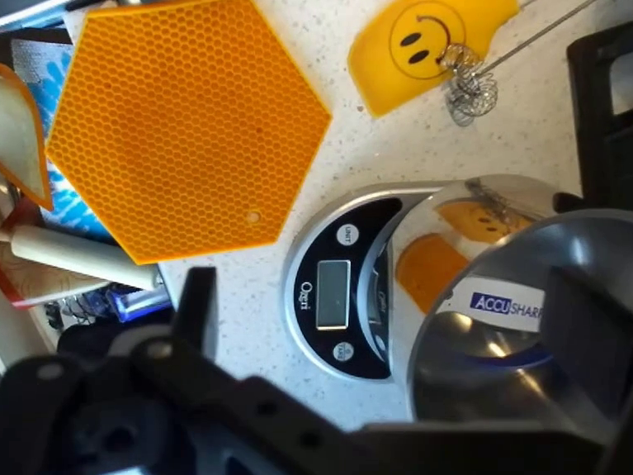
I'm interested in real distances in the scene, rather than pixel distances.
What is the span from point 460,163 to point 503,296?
99 millimetres

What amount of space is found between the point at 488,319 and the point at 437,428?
0.326 metres

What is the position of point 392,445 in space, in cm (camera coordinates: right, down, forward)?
(1.1, 3.1, 9.3)

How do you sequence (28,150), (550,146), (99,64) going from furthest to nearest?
(28,150), (550,146), (99,64)

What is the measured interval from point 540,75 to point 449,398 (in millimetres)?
230

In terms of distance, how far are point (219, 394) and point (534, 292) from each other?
358mm

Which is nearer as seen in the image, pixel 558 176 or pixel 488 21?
pixel 488 21

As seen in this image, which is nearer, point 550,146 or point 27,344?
point 550,146

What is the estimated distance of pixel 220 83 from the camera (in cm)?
38.1

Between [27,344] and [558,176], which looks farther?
[27,344]

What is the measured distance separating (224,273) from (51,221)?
73.8cm

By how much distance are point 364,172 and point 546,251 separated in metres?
0.135

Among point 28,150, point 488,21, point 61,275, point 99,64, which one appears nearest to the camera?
point 99,64

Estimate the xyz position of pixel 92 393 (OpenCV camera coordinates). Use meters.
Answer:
(-0.041, 0.028, 0.108)

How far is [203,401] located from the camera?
0.093 m

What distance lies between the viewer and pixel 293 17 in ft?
1.263

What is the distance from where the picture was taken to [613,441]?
0.088m

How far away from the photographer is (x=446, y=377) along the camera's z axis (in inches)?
16.48

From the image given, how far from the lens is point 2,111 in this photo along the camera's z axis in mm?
893

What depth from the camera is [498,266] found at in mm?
424

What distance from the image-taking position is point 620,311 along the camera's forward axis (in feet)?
0.453

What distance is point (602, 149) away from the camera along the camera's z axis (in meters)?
0.442

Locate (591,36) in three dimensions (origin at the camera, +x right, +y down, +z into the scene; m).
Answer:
(0.181, -0.133, 0.417)
